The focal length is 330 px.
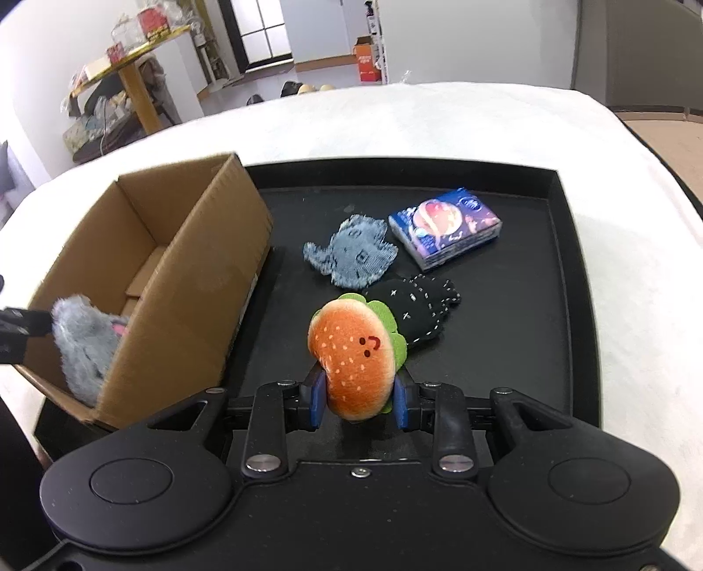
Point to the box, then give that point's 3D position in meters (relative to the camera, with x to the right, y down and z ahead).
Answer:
(193, 246), at (-0.096, -0.025, 0.169)

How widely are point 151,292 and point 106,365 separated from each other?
5.6cm

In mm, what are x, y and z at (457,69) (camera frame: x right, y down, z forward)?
(428, -985, 1177)

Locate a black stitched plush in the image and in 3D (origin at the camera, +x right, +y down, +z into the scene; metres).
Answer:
[418, 314], at (0.035, 0.016, 0.202)

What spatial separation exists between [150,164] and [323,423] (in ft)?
1.96

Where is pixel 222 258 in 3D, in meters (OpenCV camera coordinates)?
(-0.089, -0.020, 0.195)

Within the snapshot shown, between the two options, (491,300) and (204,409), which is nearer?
(204,409)

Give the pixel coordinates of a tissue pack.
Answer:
(444, 233)

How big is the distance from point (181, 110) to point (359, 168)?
5.582ft

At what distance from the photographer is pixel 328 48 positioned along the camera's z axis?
2047 millimetres

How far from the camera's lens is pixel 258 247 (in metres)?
0.23

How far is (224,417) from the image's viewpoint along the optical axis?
82 mm

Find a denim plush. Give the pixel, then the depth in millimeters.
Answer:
[352, 255], 233 millimeters

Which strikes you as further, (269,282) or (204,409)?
(269,282)

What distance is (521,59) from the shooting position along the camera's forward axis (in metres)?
1.07

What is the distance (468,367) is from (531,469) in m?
0.14

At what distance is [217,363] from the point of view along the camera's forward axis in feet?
0.64

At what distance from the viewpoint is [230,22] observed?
210.5cm

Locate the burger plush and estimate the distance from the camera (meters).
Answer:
[352, 358], 0.119 meters

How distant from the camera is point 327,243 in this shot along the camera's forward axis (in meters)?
0.27

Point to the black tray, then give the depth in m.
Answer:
[567, 272], 0.205 m

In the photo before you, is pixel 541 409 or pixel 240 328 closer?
pixel 541 409

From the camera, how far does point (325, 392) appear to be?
117 millimetres
